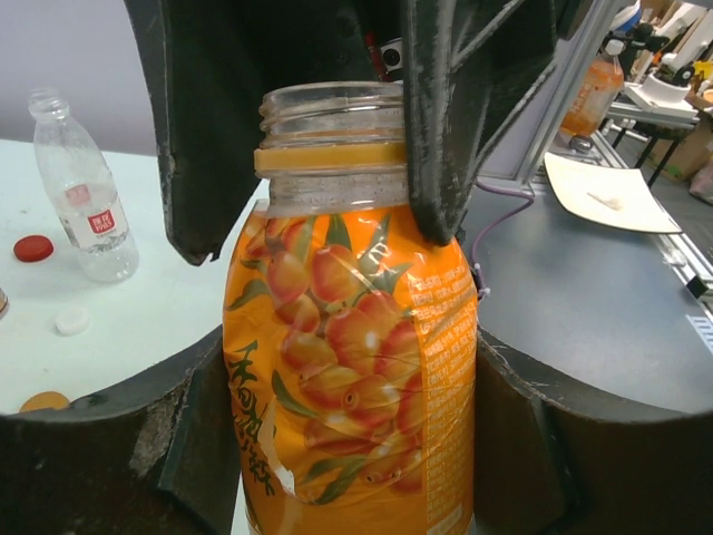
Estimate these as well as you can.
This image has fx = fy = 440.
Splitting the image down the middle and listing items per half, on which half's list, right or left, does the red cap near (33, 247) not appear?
right

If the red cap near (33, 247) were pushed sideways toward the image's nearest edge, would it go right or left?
left

